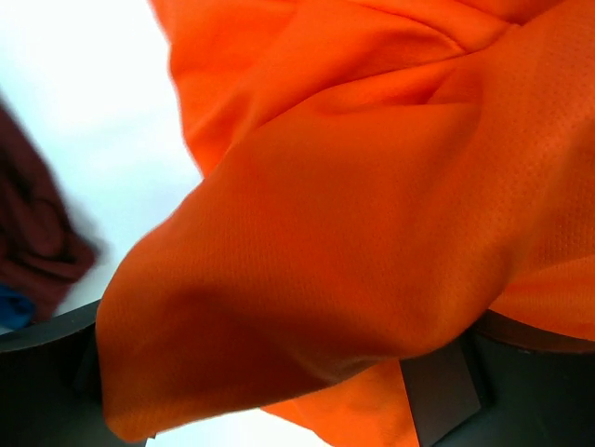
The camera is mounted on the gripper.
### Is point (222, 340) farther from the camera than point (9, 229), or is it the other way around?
I'd go with point (9, 229).

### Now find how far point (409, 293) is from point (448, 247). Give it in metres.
Roughly 0.013 m.

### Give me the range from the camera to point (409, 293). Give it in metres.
Point (409, 293) sits about 0.079 m away.

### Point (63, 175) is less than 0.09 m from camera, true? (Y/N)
N

